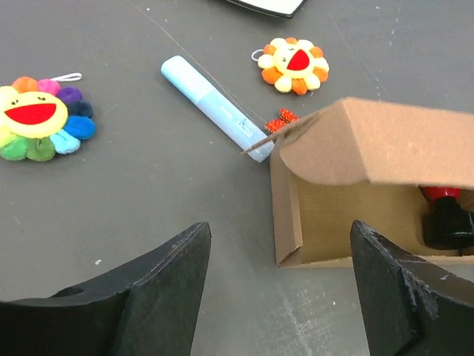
To bring the tool in line with the box @ <354, 161>, nudge it right.
The side offset from the fingertips to the sunflower toy @ <46, 121> works out to 163 millimetres to the left.
The sideways correction needed to align the end effector with the light blue marker @ <179, 71> is 84 millimetres to the left.
